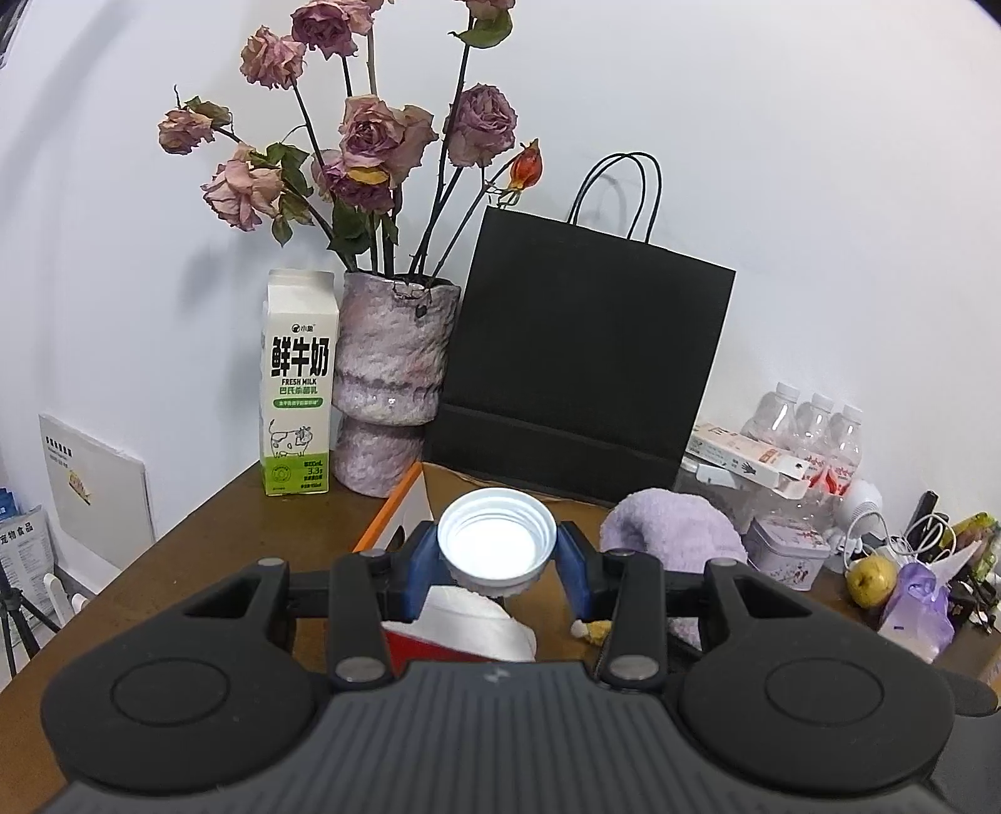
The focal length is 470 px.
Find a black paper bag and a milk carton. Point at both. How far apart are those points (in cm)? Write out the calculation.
Black paper bag: at (582, 351), depth ≈ 43.7 cm
Milk carton: at (300, 306), depth ≈ 40.9 cm
Offset in the image plane ≈ 27.1 cm
Depth offset = 43.7 - 40.9 = 2.8 cm
Total distance = √(offset in the image plane² + depth offset²) = √(27.1² + 2.8²) = 27.2 cm
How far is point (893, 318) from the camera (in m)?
0.48
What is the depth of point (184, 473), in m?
0.67
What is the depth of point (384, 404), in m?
0.45
